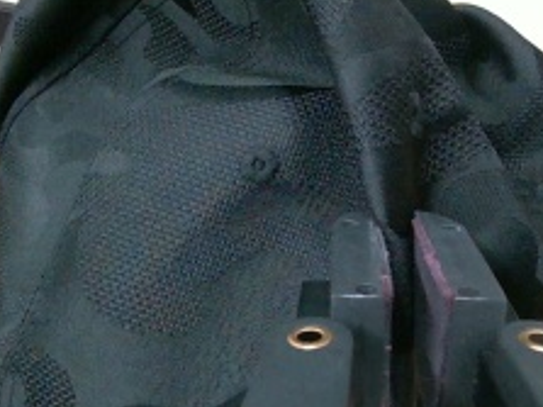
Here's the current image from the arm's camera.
Pixel (13, 96) is farther from the camera than pixel (193, 315) by 0.080 metres.
Pixel (514, 242) lies at roughly 0.100 metres from the camera.
Pixel (259, 269) sits 0.132 metres from the camera.
The depth of pixel (276, 191) is 0.138 metres.
